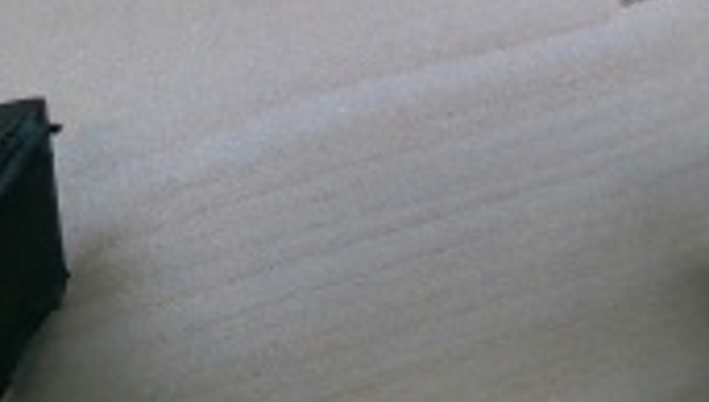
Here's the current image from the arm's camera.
1. Could you estimate how far point (x=375, y=142) is from the camera?
4.4 inches or so.
2. distance point (x=682, y=308) and point (x=196, y=283)
Close to 2.2 inches.
3. Find out if point (x=503, y=18) is farther than 8 inches from the camera
Answer yes or no.
no
4. Less than 1.8 inches from the camera: is that where point (x=31, y=399) is? Answer yes or no.
no
